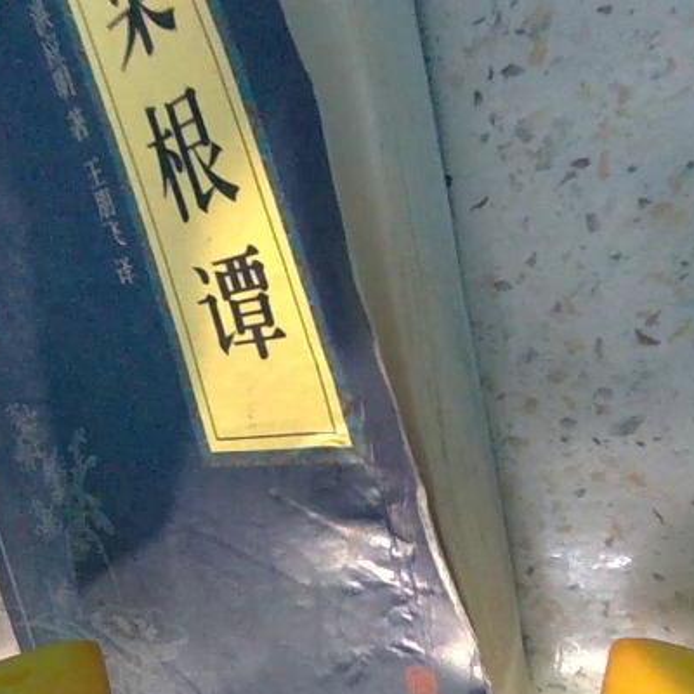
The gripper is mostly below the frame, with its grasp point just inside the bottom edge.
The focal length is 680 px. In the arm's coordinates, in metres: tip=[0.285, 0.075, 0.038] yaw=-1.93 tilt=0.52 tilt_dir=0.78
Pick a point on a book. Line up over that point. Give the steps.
Book: pixel (136, 436)
Going straight down, the gripper lands at: (432, 583)
Error right in the image ≈ -0.055 m
Error up in the image ≈ 0.023 m
Image right, in the arm's axes = (cos(yaw), sin(yaw)) = (cos(-1.93), sin(-1.93)) = (-0.352, -0.936)
Image up, in the arm's axes = (-sin(yaw), cos(yaw)) = (0.936, -0.352)
Move = error right × image right + error up × image up = -0.055 × (-0.352, -0.936) + 0.023 × (0.936, -0.352) = (0.041, 0.043) m
Target = tip + move = (0.285, 0.075) + (0.041, 0.043) = (0.326, 0.118) m
Distance to move = √(0.041² + 0.043²) = 0.059 m
Lined up to begin with (within 0.02 m)? 0.059 ≥ 0.02, so no
